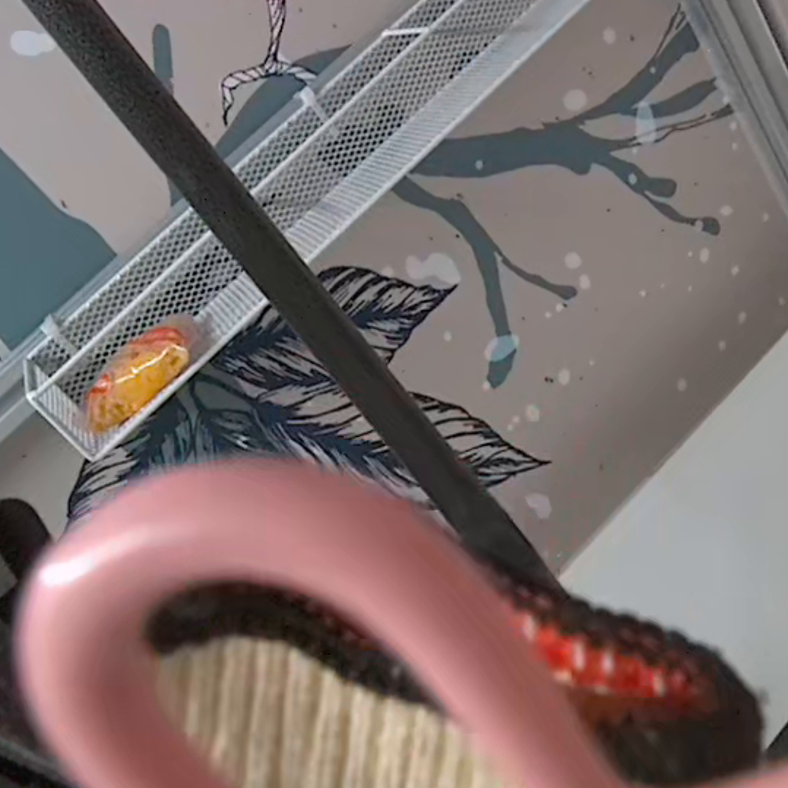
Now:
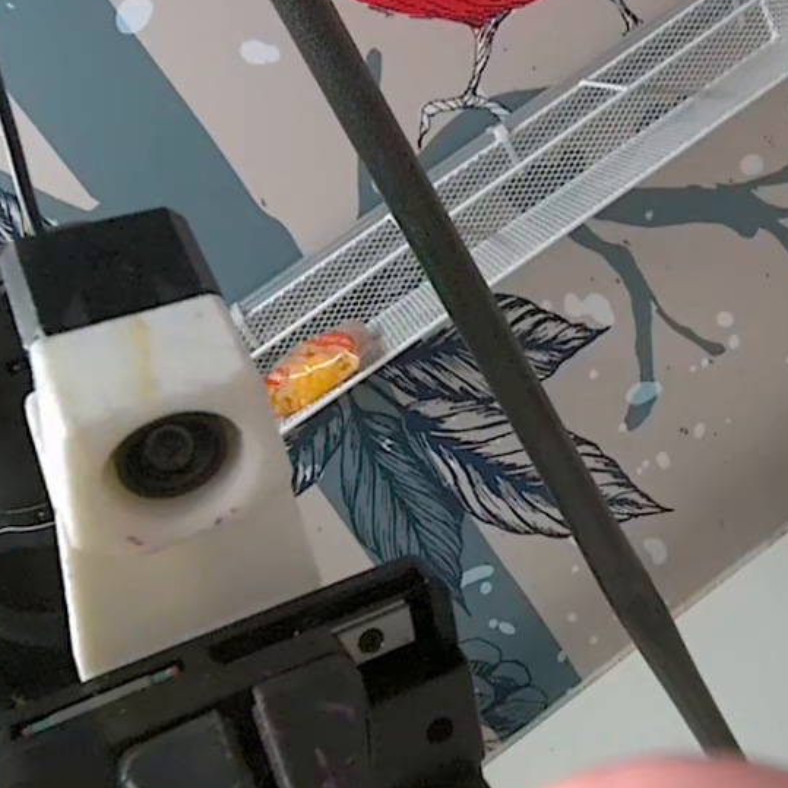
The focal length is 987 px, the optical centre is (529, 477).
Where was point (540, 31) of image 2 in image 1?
out of view
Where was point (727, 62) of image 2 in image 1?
out of view
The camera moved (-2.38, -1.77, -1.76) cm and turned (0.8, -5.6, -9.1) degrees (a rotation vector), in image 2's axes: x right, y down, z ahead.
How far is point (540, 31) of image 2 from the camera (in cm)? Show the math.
In image 1: out of view, so can't triangulate
Estimated depth ≈ 68.9 cm
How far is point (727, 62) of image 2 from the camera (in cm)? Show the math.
In image 1: out of view, so can't triangulate
Estimated depth ≈ 67.8 cm
